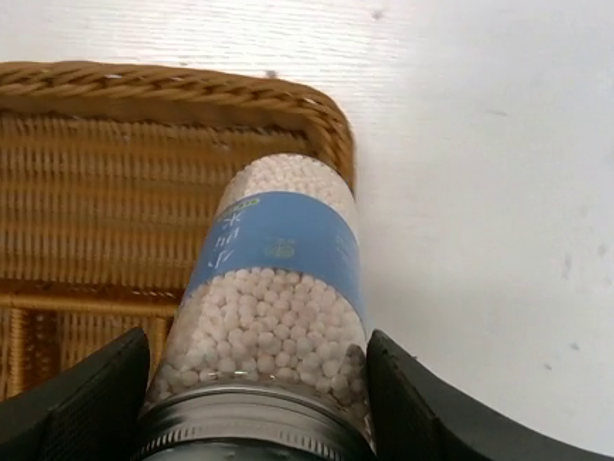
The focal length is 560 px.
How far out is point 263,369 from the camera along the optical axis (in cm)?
11.6

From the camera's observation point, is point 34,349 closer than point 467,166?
Yes

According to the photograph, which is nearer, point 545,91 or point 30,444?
point 30,444

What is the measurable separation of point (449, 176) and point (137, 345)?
278 mm

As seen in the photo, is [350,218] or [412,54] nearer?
[350,218]

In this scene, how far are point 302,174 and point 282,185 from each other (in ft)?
0.045

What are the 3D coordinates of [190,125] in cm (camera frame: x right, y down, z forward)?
(-7.3, -6.5, 34.7)

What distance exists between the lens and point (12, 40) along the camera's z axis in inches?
13.72

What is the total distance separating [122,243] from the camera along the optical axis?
0.357 m

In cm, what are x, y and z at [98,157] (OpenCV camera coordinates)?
(-13.2, -4.6, 35.0)

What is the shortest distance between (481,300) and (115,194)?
0.821 ft

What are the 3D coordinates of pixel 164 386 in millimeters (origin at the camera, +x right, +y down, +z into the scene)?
(-30, 33, 114)

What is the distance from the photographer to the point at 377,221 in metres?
0.365

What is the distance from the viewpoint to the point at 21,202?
351 mm

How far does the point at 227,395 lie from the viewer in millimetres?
104

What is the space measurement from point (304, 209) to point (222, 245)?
30 millimetres

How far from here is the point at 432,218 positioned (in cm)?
36.6

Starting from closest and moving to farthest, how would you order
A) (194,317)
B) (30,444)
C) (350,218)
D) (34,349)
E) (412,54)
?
(30,444) < (194,317) < (350,218) < (34,349) < (412,54)

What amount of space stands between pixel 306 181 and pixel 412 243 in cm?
18.6

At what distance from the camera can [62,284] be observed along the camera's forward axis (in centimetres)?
34.5

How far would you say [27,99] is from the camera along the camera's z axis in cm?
30.6

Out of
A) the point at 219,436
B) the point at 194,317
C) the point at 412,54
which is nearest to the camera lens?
the point at 219,436

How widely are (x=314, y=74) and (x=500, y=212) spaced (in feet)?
0.486
